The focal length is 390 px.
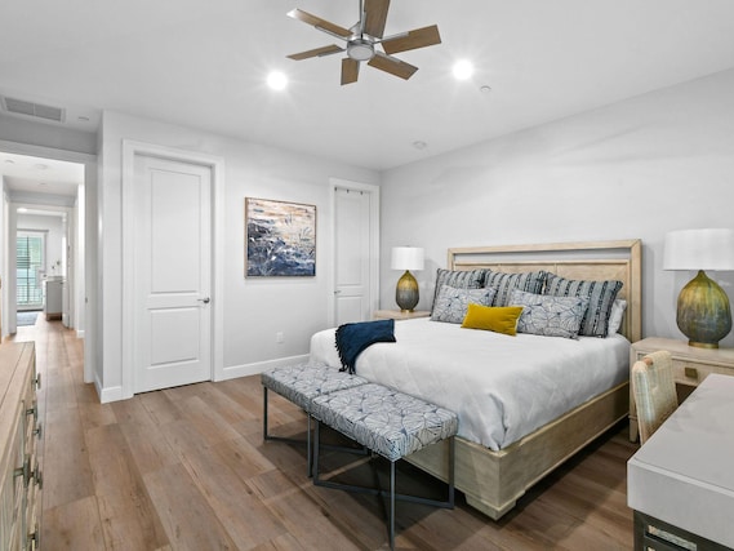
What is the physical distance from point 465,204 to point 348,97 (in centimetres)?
186

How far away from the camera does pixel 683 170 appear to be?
287cm

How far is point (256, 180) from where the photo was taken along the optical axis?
14.4 feet

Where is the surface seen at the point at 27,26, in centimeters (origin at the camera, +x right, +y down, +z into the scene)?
(-196, -144, 232)

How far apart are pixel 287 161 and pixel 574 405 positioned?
3.81 meters

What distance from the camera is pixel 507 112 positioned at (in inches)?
136

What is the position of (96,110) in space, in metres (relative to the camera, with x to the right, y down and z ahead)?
(-2.36, -1.44, 3.48)

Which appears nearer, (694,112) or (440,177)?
(694,112)

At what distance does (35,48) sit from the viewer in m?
2.54

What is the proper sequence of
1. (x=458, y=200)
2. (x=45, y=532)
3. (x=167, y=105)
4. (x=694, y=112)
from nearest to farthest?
(x=45, y=532), (x=694, y=112), (x=167, y=105), (x=458, y=200)

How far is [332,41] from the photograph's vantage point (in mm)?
2470

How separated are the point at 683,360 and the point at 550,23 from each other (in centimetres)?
224

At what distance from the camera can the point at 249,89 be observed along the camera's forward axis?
3.09 metres

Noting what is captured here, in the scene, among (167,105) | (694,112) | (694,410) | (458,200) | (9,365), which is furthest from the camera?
(458,200)

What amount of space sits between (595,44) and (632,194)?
4.24 ft

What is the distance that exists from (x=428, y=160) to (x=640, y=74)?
2.42 meters

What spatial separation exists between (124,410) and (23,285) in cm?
1078

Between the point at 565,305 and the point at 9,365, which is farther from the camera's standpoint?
the point at 565,305

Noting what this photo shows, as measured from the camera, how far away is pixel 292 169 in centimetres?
466

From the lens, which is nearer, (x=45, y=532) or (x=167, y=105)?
(x=45, y=532)

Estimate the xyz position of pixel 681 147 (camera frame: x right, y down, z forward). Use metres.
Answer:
(2.37, -0.96, 2.88)

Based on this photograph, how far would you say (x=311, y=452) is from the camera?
2.52 metres

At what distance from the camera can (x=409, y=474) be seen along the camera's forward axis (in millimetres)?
2343
